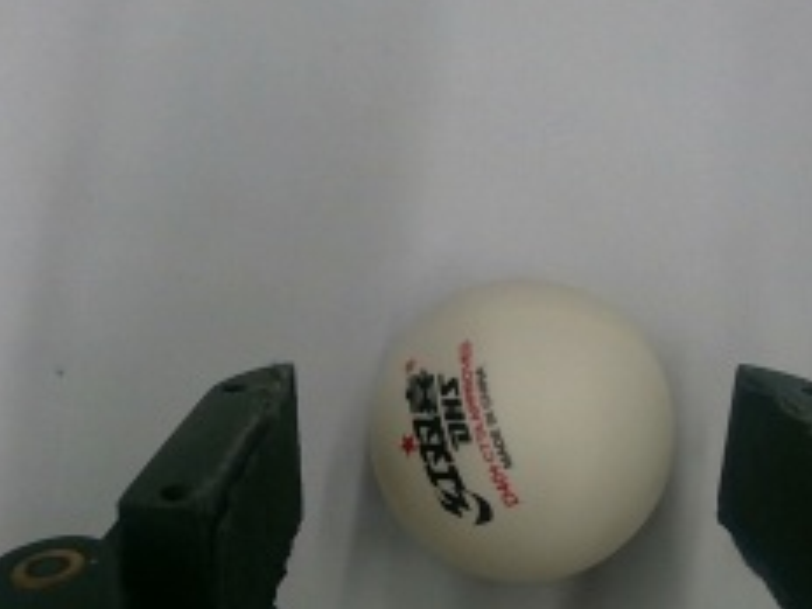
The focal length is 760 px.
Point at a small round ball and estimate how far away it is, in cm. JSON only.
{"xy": [523, 432], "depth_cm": 8.0}
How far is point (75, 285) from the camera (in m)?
0.139
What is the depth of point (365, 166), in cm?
13.5
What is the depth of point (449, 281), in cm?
13.2
